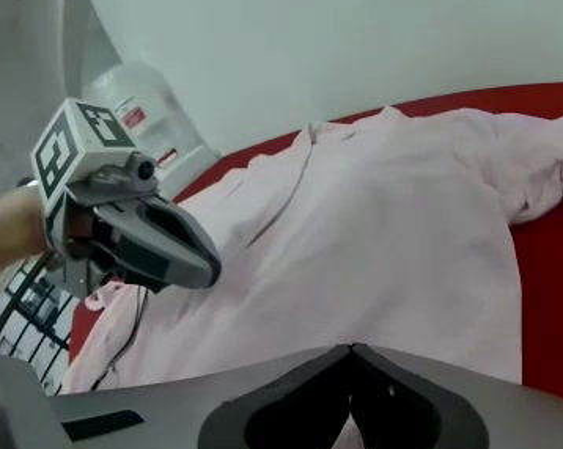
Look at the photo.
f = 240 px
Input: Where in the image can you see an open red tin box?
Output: Not in the image.
Input: Does this frame include the shirt?
Output: Yes.
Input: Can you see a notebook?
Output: No.
